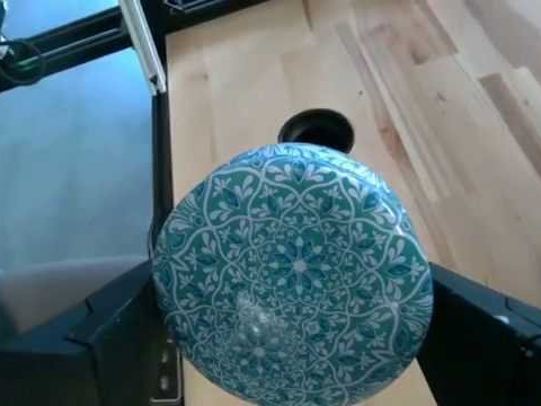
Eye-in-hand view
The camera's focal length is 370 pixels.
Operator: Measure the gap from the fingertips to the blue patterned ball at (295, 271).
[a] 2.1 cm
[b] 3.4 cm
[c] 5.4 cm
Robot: b
